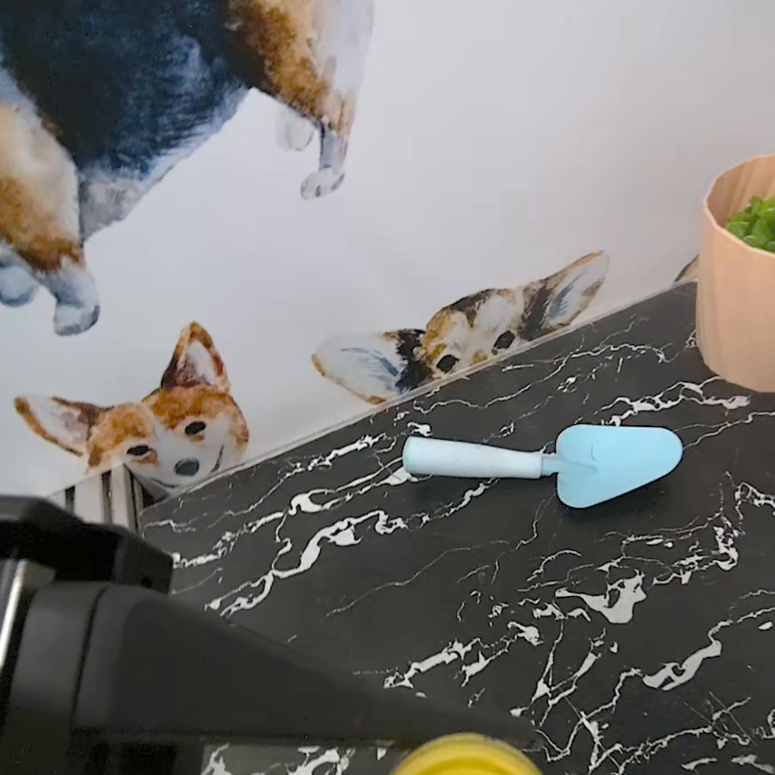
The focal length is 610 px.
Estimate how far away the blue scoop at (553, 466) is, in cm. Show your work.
Actual size ~ 18.8 cm
Opposite edges: (403, 466), (675, 466)
Size in the image = 675 - 403 = 272 px
Depth = focal length * actual size / size in the image = 610 * 18.8 / 272 = 42.2 cm
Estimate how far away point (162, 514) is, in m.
0.458
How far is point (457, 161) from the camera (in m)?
0.450
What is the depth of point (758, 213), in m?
0.412
